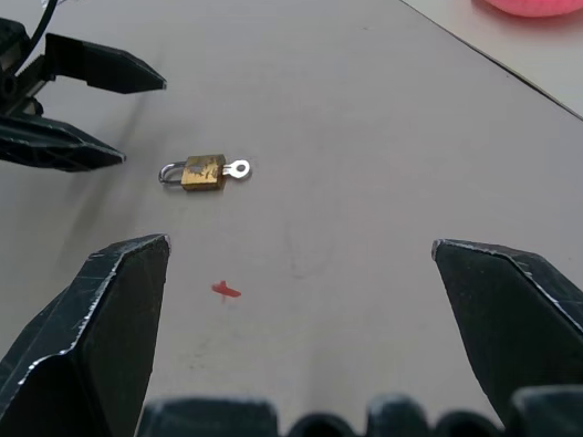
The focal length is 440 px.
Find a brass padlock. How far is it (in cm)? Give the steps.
Location: (204, 172)
Endpoints: (159, 175), (249, 170)
Size in pixels = √((249 - 159)² + (175 - 170)²) = 90 px
Actual size ≈ 5.8 cm
Distance = focal length × actual size / size in pixels = 440 × 5.8 / 90 = 28.4 cm
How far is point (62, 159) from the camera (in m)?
0.22
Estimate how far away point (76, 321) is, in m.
0.06
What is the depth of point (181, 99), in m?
0.32
